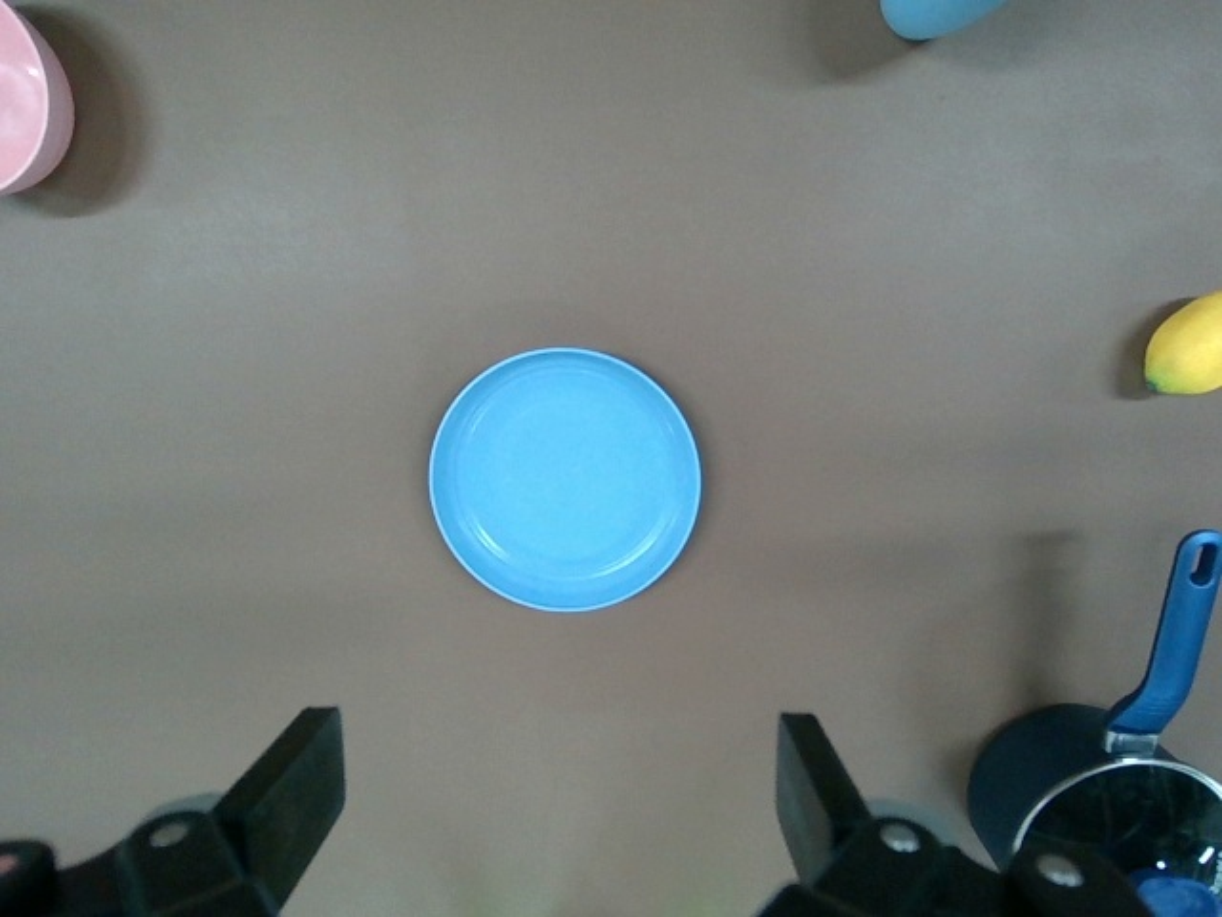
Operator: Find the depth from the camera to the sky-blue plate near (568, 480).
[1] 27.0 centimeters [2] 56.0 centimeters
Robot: [2] 56.0 centimeters
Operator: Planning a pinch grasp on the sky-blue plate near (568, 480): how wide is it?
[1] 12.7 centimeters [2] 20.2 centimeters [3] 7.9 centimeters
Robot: [2] 20.2 centimeters
